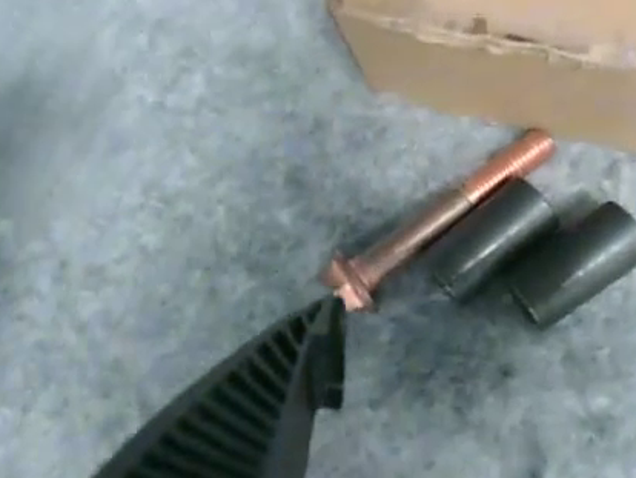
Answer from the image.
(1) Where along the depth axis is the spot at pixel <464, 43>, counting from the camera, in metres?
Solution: The camera is 0.156 m from the spot at pixel <464, 43>.
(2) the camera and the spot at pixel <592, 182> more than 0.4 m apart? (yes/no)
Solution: no
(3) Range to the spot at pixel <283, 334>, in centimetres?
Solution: About 11.4 cm from the camera.
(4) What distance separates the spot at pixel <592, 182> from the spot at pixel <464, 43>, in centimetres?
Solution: Around 5.6 cm, point to point.
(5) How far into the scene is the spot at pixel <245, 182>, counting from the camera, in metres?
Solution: Around 0.218 m.
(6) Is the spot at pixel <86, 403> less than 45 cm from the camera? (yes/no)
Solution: yes
